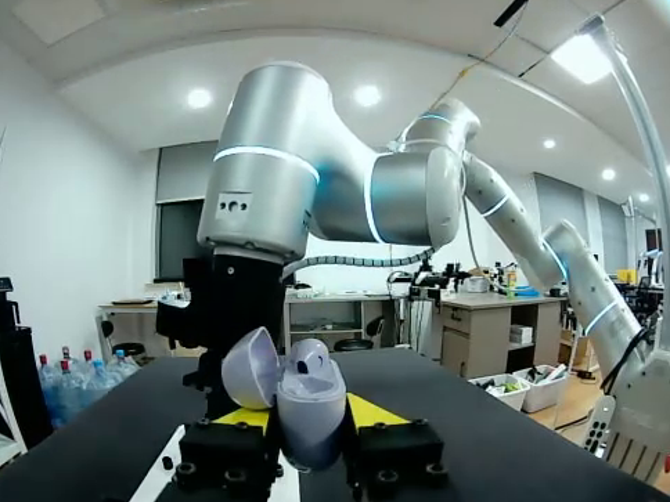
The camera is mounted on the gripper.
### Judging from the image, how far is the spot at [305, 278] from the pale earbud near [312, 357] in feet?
9.5 ft

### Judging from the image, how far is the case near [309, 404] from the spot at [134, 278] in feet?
11.4 ft

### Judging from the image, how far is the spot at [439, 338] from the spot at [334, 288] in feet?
4.2 ft

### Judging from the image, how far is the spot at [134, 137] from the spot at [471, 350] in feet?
11.9 ft

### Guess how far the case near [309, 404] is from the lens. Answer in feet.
0.3 ft

